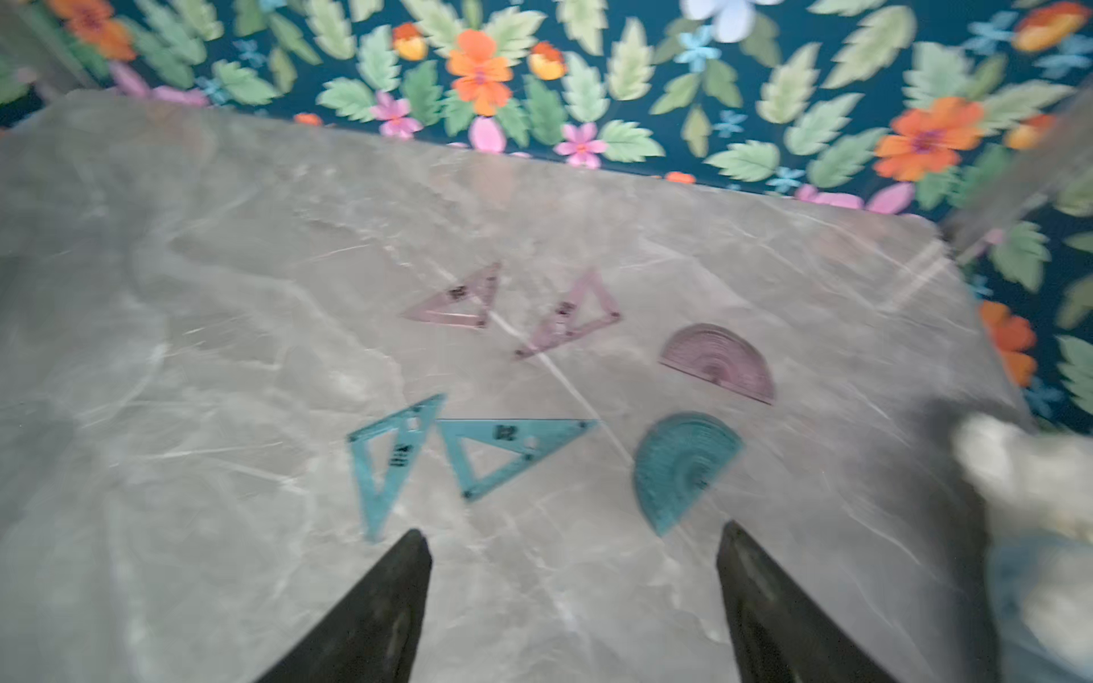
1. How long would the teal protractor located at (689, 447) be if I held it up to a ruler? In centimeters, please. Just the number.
9.1
